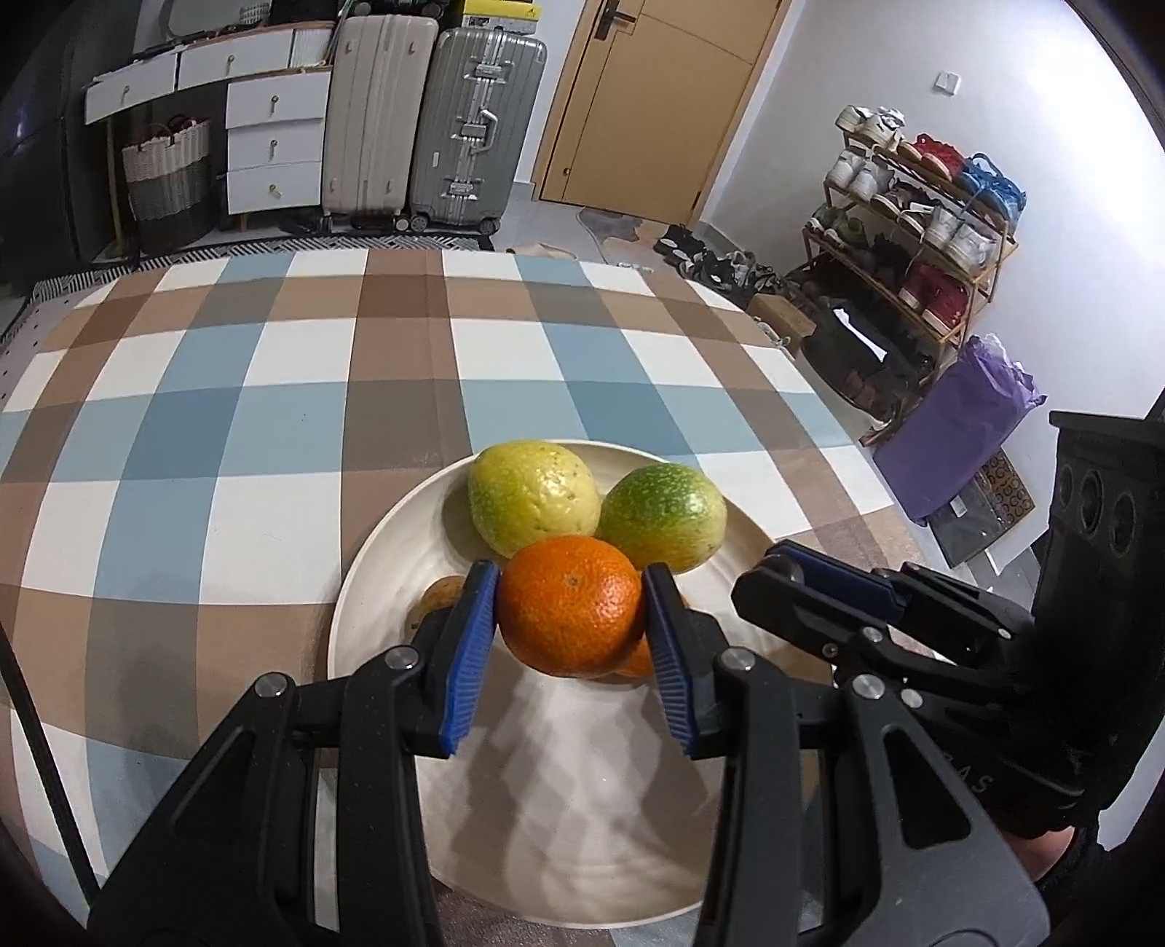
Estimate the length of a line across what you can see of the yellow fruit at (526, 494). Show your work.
Actual size: about 4.6 cm
Edge pixels: (470, 512), (592, 475)
Size in the image = sqrt((592 - 470)^2 + (512 - 475)^2) = 127 px
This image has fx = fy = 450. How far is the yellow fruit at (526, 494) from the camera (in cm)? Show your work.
Depth = focal length * actual size / size in the image = 450 * 4.6 / 127 = 16.3 cm
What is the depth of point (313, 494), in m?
0.18
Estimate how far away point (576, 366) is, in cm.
29.2
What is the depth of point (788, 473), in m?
0.28
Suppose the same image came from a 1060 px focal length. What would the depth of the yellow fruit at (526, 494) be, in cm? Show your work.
Depth = focal length * actual size / size in the image = 1060 * 4.6 / 127 = 38.4 cm
